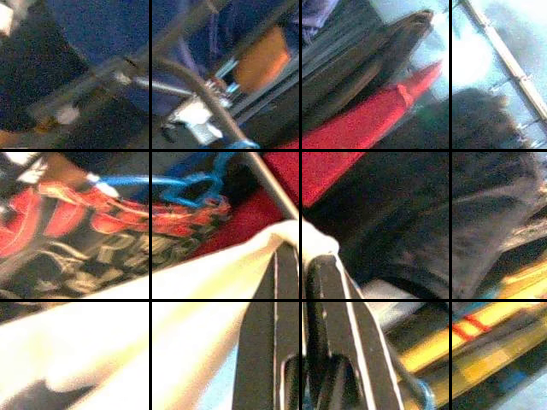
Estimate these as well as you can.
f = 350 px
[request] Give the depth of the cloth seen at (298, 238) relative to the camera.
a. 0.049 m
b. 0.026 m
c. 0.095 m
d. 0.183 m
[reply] c
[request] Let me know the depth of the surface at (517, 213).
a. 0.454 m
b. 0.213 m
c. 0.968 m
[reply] a
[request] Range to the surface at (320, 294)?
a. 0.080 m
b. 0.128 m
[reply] a
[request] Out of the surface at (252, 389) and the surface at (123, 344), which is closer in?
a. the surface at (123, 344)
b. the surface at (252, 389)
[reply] b
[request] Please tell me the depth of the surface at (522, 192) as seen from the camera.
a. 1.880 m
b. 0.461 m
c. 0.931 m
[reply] b
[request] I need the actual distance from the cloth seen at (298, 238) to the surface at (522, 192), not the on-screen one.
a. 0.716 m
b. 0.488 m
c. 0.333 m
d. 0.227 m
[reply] b
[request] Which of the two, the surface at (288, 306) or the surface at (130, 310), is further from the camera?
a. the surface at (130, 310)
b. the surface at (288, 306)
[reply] a
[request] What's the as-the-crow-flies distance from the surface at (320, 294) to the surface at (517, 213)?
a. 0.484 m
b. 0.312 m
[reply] a
